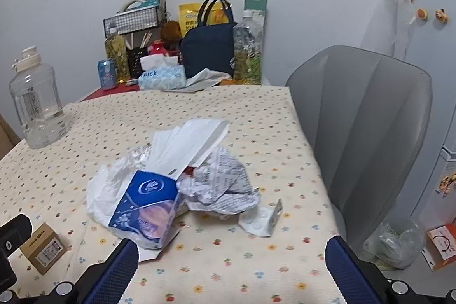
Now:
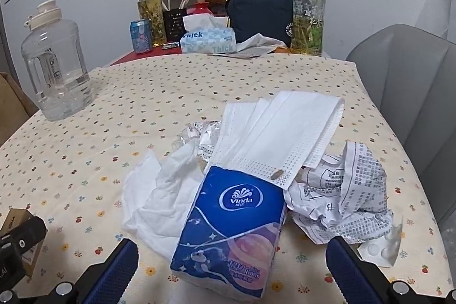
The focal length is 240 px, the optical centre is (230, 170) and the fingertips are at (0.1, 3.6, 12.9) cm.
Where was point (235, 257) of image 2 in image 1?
[143, 217]
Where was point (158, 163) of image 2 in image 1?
[107, 171]
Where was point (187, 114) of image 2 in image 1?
[137, 141]
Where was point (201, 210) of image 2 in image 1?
[129, 194]
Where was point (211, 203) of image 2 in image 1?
[134, 190]
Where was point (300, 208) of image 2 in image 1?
[185, 191]
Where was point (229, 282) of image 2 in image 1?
[140, 233]
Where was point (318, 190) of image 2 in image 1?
[201, 181]
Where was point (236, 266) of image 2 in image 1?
[143, 223]
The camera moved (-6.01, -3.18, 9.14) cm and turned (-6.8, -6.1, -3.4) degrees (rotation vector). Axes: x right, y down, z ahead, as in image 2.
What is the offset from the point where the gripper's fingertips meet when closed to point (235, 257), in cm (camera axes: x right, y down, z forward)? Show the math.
Match in image 1: (143, 217)
Lens distortion: small
Corrected for the turn = (143, 217) rotated by (6.8, 6.1, 3.4) degrees = (170, 183)
Parallax in y = 183 - 257 = -74 px
Pixels from centre = 183 - 170 = 13 px
Depth = (focal length * move down - pixels from centre * move ahead) / parallax = (240 * (-3.18) - 13 * 9.14) / (-74) = (-763.2 - 118.82) / (-74) = -882.02 / (-74) = 11.9 cm
Right of the camera ~ 0.3 cm
Down from the camera ~ 4.5 cm
Offset = (right, down, depth) - fingertips = (0.3, 4.5, 11.9) - (0.1, 3.6, 12.9) = (0.2, 0.9, -1.0) cm
Between the fingers? yes
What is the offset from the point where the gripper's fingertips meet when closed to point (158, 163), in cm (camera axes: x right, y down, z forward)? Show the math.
Match in image 1: (107, 171)
Lens distortion: significant, but it mostly cancels in the depth
Corrected for the turn = (107, 171) rotated by (6.8, 6.1, 3.4) degrees = (138, 137)
Parallax in y = 137 - 163 = -26 px
Pixels from centre = 137 - 170 = -33 px
Depth = (focal length * move down - pixels from centre * move ahead) / parallax = (240 * (-3.18) - (-33) * 9.14) / (-26) = (-763.2 - (-301.62)) / (-26) = -461.58 / (-26) = 17.8 cm
Right of the camera ~ -5.5 cm
Down from the camera ~ -0.6 cm
Offset = (right, down, depth) - fingertips = (-5.5, -0.6, 17.8) - (0.1, 3.6, 12.9) = (-5.6, -4.2, 4.9) cm
Between the fingers? no
